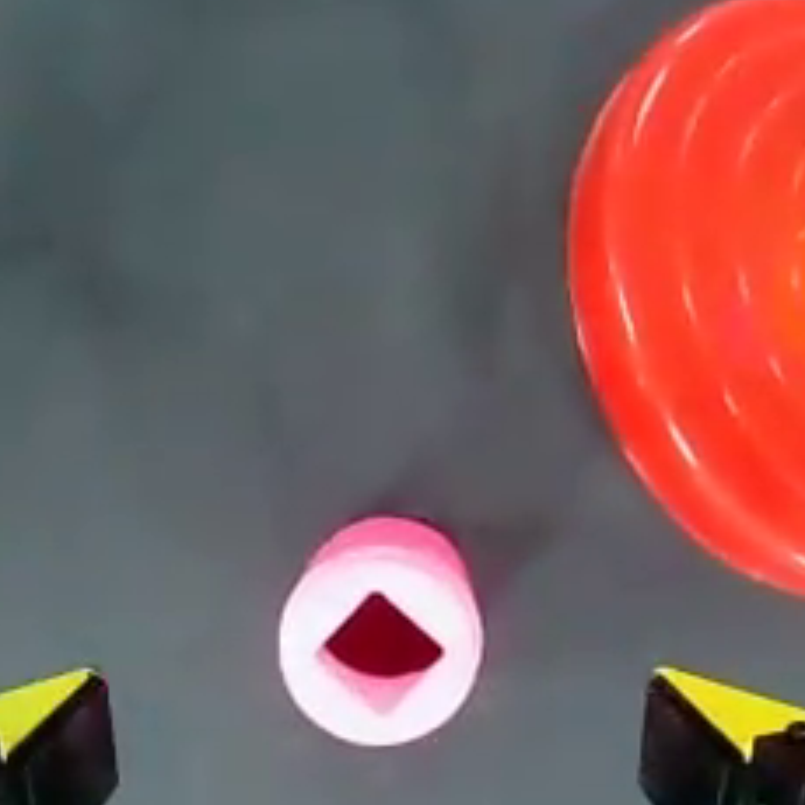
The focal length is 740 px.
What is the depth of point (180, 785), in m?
0.172
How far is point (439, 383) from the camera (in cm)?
17.6
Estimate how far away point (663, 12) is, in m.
0.181
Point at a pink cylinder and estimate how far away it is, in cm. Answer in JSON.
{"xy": [393, 673], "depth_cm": 12.2}
